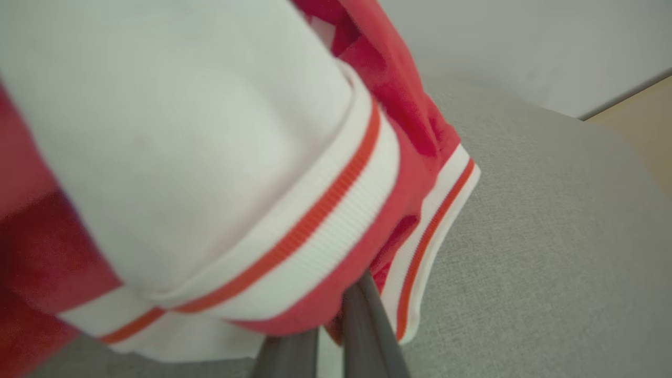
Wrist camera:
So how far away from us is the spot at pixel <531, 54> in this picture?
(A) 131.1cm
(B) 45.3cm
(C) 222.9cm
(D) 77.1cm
(B) 45.3cm
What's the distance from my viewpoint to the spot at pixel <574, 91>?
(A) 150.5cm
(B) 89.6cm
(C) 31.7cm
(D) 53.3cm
(D) 53.3cm
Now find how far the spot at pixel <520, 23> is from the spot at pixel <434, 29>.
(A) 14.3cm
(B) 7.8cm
(A) 14.3cm
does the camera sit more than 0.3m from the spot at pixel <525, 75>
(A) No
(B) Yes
(B) Yes
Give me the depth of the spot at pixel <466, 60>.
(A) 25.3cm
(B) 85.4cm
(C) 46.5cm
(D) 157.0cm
(C) 46.5cm
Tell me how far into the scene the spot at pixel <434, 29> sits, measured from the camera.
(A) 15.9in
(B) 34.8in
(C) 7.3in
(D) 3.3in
(A) 15.9in
